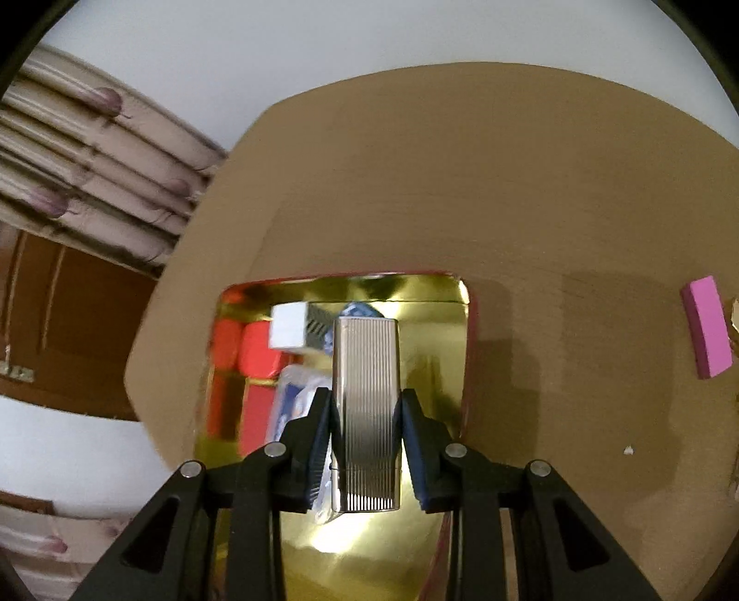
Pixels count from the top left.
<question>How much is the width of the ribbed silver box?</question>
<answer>0.022 m</answer>
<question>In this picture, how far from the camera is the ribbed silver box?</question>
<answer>0.102 m</answer>
